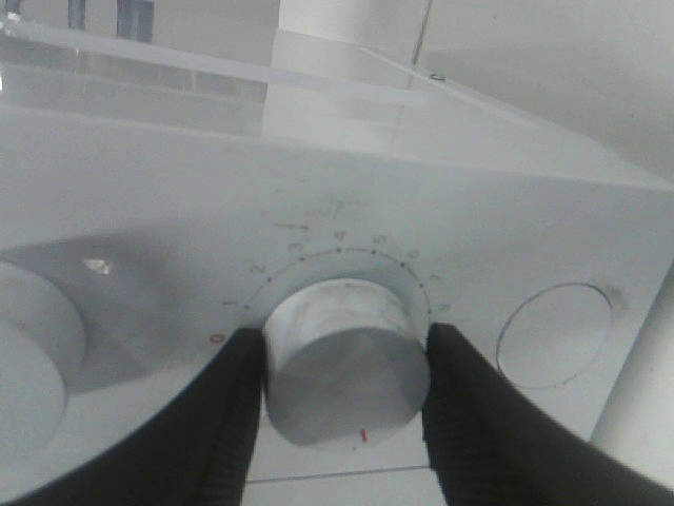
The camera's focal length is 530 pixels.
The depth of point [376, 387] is 0.106 meters.
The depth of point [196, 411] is 0.081 meters.
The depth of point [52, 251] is 0.103 meters.
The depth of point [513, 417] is 0.084 meters.
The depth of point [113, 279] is 0.108 meters.
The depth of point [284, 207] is 0.107 meters.
